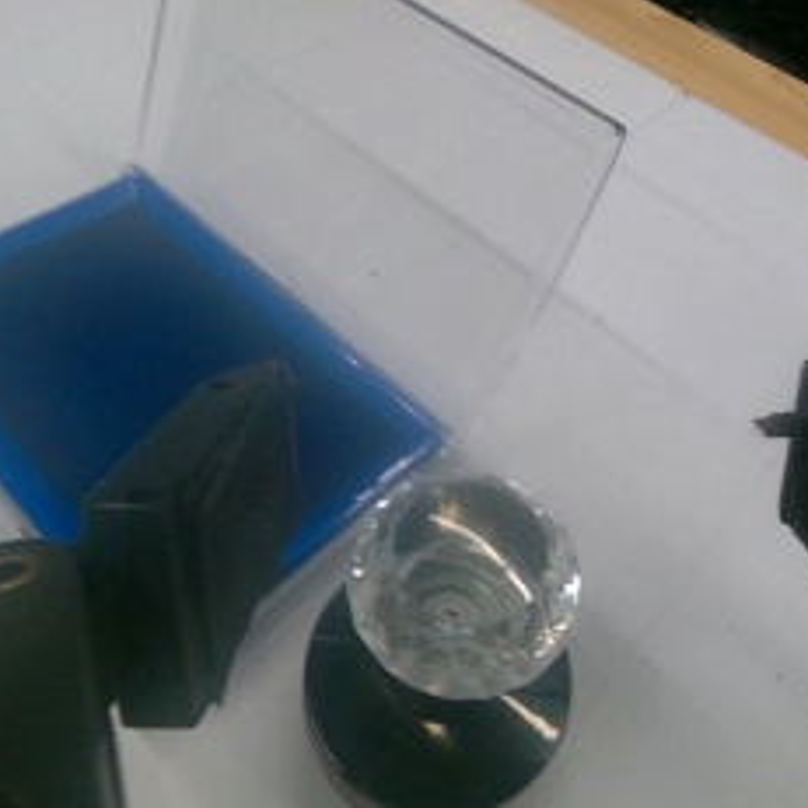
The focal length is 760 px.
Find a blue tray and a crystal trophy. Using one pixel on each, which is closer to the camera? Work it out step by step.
Blue tray: at (54, 334), depth: about 19.4 cm
Crystal trophy: at (438, 659), depth: about 11.0 cm
Depths: 11.0 < 19.4
Closer to the camera: crystal trophy
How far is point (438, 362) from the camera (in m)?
0.224
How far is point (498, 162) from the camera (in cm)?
18.7
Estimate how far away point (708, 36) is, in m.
0.413
